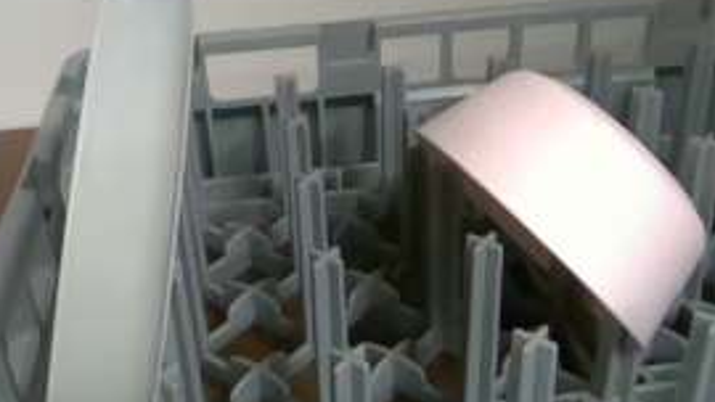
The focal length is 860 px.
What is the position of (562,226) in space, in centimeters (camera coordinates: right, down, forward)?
(6.8, 0.8, 29.6)

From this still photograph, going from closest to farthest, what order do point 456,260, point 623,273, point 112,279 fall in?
point 112,279, point 623,273, point 456,260

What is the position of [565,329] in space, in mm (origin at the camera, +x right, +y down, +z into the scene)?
(86, 54, 369)

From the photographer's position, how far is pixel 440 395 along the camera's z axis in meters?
0.348

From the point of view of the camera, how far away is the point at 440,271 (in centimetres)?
37.8

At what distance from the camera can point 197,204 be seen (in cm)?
47.8

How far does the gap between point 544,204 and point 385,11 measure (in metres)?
0.354

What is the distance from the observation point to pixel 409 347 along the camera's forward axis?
0.373m

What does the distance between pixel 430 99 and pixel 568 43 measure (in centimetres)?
9.2

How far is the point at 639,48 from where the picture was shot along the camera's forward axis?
50.3 cm

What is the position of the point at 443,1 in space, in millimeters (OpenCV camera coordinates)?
(61, -145, 625)

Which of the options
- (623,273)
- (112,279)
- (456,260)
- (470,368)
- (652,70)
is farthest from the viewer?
(652,70)

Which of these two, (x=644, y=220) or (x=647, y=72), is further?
(x=647, y=72)

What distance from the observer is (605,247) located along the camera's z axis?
11.71 inches

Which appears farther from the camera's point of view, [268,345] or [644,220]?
[268,345]

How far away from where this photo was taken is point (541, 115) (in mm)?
316

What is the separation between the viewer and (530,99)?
323mm

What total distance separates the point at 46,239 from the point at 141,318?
14.2 cm

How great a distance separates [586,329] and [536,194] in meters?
0.095

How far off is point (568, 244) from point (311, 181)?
0.325 feet

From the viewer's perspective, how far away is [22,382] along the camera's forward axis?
10.75 inches

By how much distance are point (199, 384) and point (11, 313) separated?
0.093 m

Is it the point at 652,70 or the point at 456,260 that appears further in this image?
the point at 652,70
